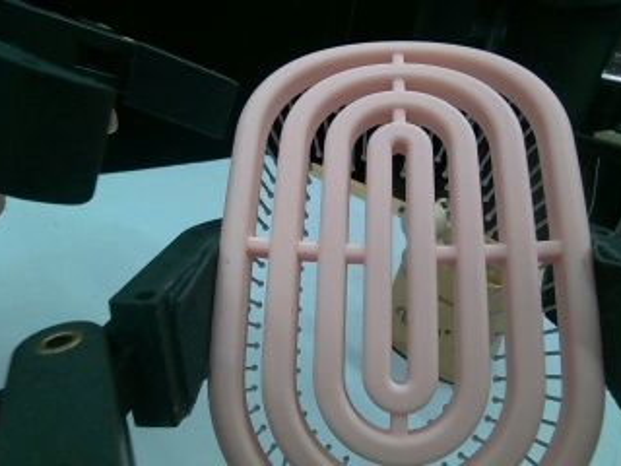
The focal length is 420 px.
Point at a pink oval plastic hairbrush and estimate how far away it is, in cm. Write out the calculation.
Pixel: (497, 142)
Edges: (222, 254), (588, 254)
Apparent size = 588 - 222 = 366 px
True size ~ 6.3 cm
Depth = focal length * true size / apparent size = 420 * 6.3 / 366 = 7.2 cm
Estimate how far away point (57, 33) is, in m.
0.132
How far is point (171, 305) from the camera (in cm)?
6.1
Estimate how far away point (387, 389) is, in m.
0.071
